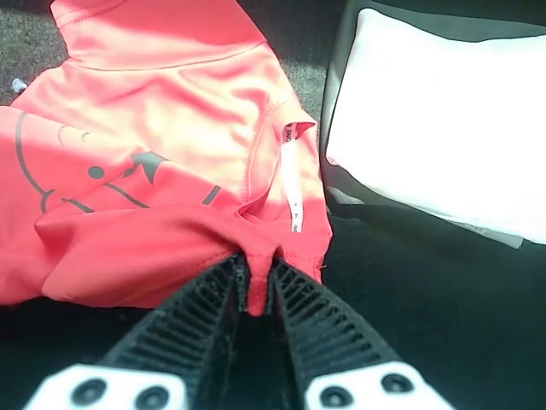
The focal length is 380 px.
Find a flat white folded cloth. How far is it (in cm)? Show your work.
Location: (444, 128)
Opposite edges: (433, 214), (459, 41)
Size in pixels = sqrt((459 - 433)^2 + (214 - 41)^2) = 175 px
True size: about 13.0 cm
Depth = focal length * true size / size in pixels = 380 * 13.0 / 175 = 28.2 cm
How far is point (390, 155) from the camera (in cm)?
27.1
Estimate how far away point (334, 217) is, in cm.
29.3
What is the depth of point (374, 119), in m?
0.274
